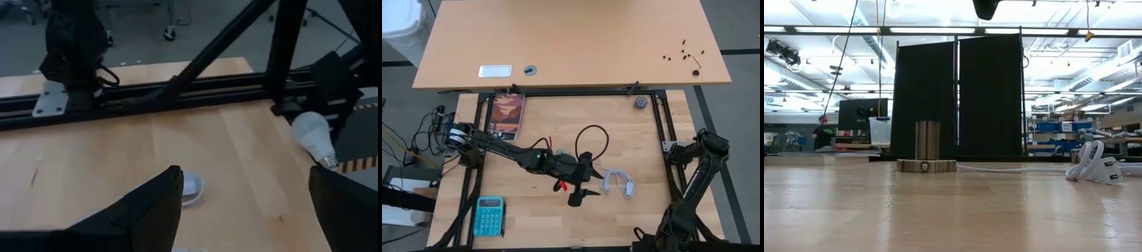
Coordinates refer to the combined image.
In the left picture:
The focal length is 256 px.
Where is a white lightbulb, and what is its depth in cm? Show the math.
Location: (313, 134)
Endpoints: (295, 117), (335, 152)
Apparent size = √((335 − 295)² + (152 − 117)²) = 53 px
Actual size ≈ 8.3 cm
Distance = focal length × actual size / apparent size = 256 × 8.3 / 53 = 40.1 cm
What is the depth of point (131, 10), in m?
3.168
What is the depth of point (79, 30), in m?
0.359
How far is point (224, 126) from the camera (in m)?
0.463
